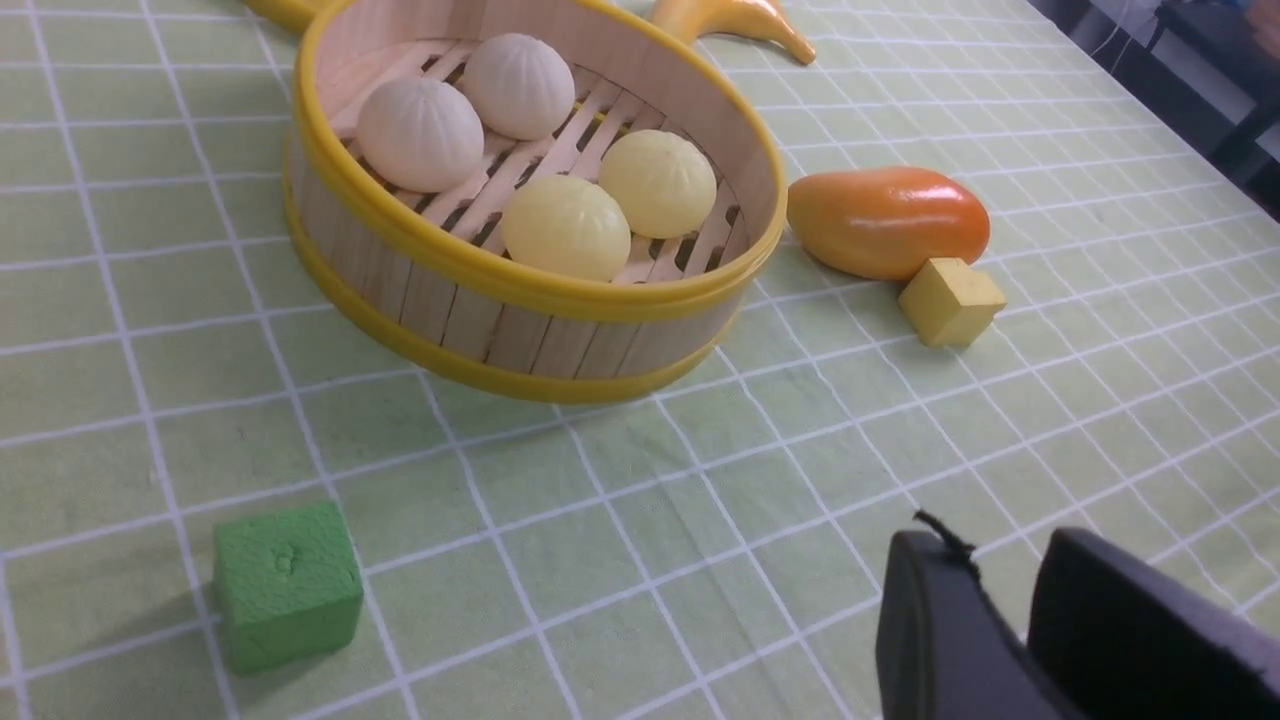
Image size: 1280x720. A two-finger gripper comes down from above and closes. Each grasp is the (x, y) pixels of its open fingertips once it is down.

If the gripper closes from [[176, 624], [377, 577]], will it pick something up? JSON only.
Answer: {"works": true}

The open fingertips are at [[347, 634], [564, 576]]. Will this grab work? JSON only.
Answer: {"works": false, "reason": "finger_hits_object"}

